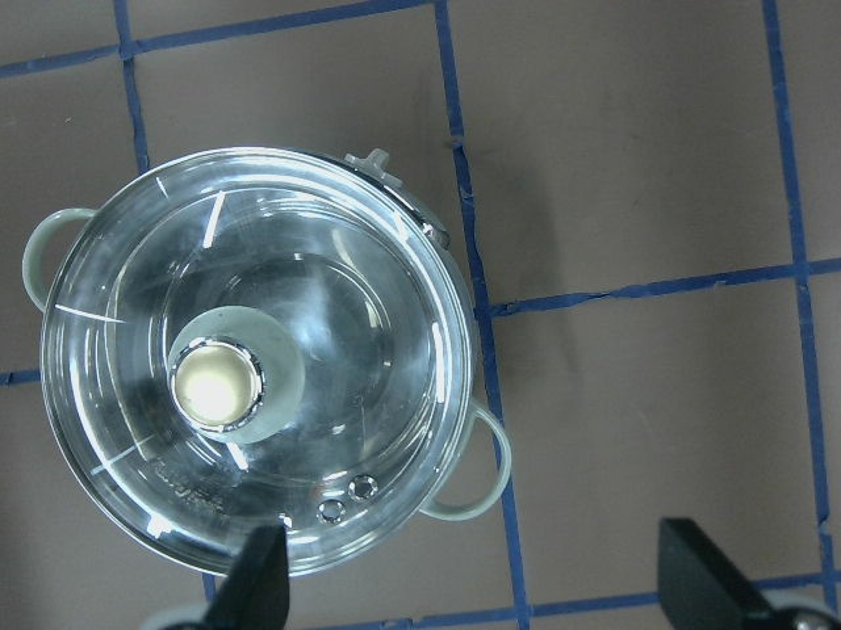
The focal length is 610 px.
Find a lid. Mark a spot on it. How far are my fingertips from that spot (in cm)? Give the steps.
Where the fingertips would meet: at (469, 539), depth ≈ 16.0 cm
Lid: at (258, 360), depth ≈ 28.1 cm
Forward = object depth − fingertip depth = 28.1 − 16.0 = 12.1 cm
Right of the fingertips ≈ -8.9 cm
Down from the fingertips ≈ -3.7 cm
Distance = √(forward² + right² + down²) = √(12.1² + (-8.9)² + (-3.7)²) = 15.5 cm
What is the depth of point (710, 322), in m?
0.451
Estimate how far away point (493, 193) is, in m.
0.453
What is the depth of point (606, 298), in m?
0.454
